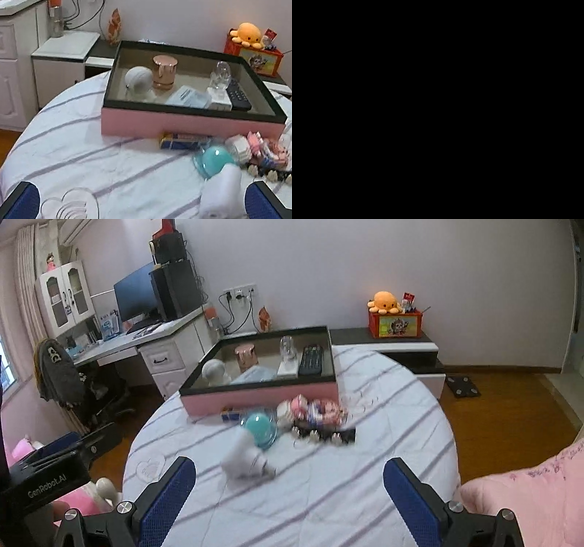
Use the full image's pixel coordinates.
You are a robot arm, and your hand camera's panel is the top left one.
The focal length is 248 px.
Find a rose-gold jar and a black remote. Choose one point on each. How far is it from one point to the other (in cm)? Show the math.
Rose-gold jar: pixel (164, 72), depth ~ 44.5 cm
Black remote: pixel (239, 99), depth ~ 43.2 cm
Gap in the image plane ~ 14.6 cm
Depth gap = 44.5 - 43.2 = 1.3 cm
Straight-line distance = sqrt(gap in the image plane**2 + depth gap**2) = sqrt(14.6**2 + 1.3**2) = 14.7 cm
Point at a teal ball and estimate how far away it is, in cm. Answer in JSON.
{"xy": [217, 161], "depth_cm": 30.0}
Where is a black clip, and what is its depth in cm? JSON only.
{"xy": [277, 175], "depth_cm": 30.4}
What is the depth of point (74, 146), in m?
0.325
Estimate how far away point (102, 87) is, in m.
0.457
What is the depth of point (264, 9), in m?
1.343
